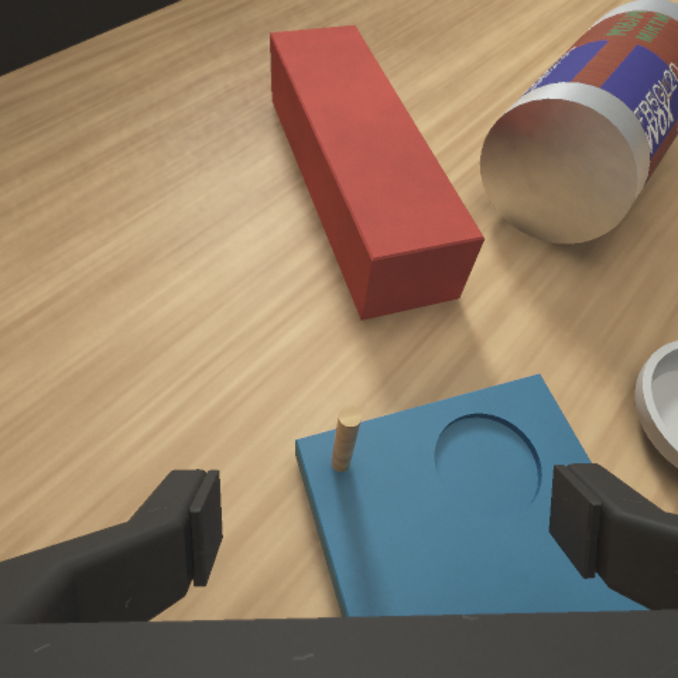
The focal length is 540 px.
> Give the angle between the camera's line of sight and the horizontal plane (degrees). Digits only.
57
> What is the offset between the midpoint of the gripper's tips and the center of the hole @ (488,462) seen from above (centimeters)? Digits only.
5.2
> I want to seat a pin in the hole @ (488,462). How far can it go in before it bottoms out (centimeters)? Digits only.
0.4
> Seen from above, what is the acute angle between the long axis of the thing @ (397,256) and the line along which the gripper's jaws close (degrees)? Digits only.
73
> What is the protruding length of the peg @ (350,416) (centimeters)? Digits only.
3.6
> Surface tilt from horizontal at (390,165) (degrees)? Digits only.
0
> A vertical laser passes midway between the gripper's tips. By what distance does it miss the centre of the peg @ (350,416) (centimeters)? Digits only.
2.9
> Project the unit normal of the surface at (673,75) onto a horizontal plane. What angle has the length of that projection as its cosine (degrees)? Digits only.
57
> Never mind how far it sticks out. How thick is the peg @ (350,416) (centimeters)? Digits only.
0.6
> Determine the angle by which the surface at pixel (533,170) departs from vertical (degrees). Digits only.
0
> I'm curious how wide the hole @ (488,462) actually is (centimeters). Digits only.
3.6
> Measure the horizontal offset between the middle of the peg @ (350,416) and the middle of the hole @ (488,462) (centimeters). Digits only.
4.9
